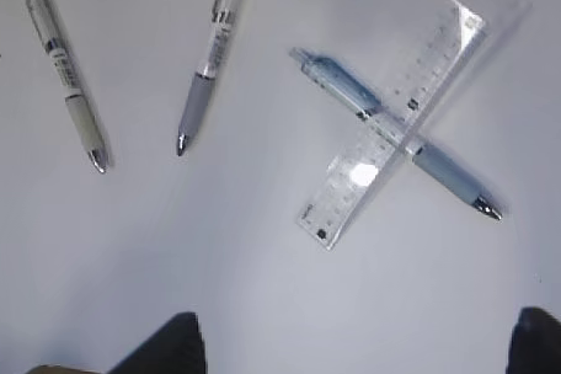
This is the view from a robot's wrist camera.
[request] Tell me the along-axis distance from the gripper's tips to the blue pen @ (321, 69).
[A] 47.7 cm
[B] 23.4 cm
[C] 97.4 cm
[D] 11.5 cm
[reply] B
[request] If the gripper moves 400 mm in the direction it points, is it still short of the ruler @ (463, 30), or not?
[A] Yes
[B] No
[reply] B
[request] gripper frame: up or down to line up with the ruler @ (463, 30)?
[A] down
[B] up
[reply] B
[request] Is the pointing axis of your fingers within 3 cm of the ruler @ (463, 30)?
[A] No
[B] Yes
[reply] A
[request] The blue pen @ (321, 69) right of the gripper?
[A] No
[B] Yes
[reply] A
